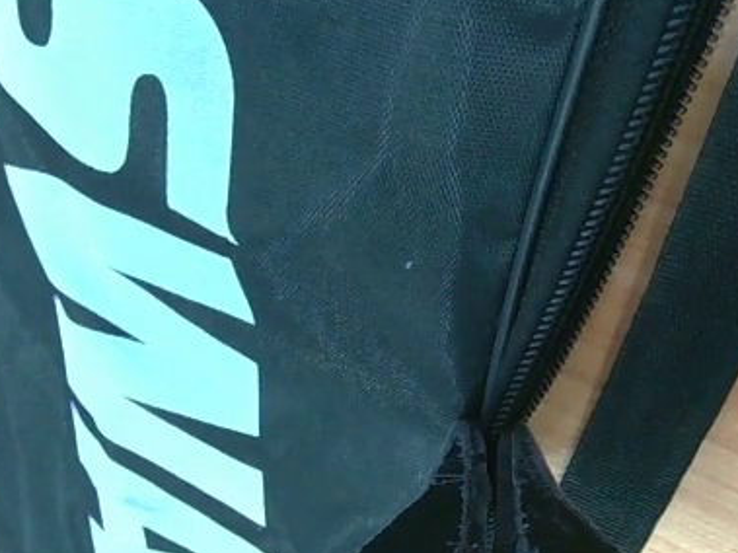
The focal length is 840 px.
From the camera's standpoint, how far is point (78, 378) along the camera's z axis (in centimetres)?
20.0

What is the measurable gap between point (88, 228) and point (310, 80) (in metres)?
0.064

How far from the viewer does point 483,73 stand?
122 millimetres

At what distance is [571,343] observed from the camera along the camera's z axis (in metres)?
0.133

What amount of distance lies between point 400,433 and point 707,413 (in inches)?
2.24

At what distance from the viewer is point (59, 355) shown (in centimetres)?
20.0

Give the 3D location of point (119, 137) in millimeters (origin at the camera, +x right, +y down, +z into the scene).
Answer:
(-44, -25, 164)

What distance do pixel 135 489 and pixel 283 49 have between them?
0.117 metres

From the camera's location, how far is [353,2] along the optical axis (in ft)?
0.426

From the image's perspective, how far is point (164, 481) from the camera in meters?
0.201

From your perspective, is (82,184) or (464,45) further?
(82,184)

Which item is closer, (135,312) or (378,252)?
(378,252)

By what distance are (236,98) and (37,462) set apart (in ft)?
0.394

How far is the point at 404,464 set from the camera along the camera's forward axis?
0.525 feet

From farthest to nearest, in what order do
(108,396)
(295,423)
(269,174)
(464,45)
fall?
(108,396), (295,423), (269,174), (464,45)

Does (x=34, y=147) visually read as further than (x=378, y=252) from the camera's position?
Yes

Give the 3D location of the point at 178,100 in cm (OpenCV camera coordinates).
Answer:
(-3.2, -3.0, 15.5)

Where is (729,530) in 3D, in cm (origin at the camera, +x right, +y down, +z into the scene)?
(6.1, 4.3, 13.3)

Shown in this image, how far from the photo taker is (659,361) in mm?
127

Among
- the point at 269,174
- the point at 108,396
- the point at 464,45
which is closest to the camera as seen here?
the point at 464,45

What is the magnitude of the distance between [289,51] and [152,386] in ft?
0.277

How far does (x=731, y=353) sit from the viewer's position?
12.1 centimetres

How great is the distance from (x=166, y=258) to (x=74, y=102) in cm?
3.2
